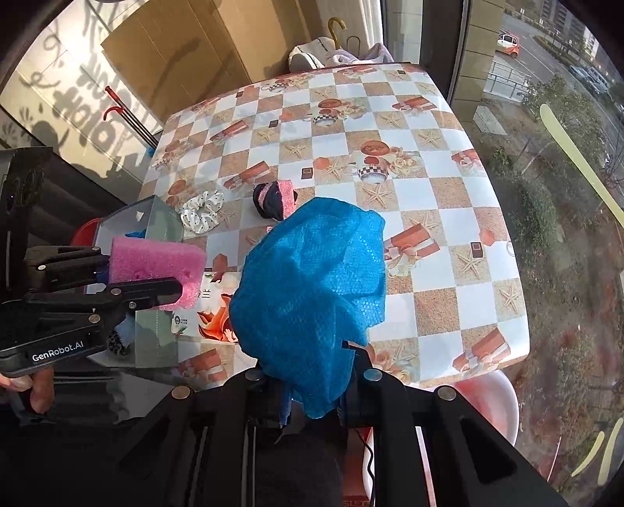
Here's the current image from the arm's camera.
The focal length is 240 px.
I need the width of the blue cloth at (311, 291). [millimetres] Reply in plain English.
Approximately 56 mm.
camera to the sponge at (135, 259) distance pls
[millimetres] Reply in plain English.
121 mm.
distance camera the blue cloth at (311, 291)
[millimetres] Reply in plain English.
Its depth is about 81 mm.
